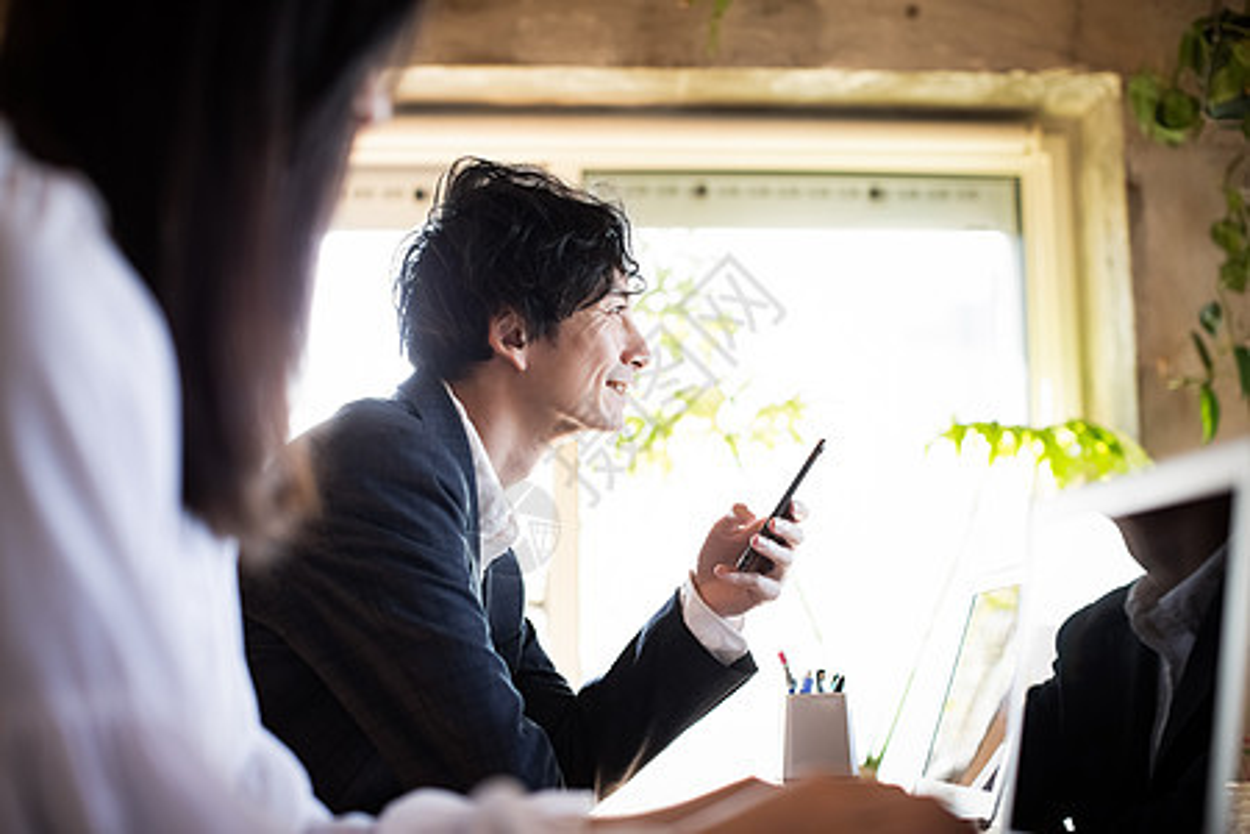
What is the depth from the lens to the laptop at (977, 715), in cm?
127.2
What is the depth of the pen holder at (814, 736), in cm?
144.0
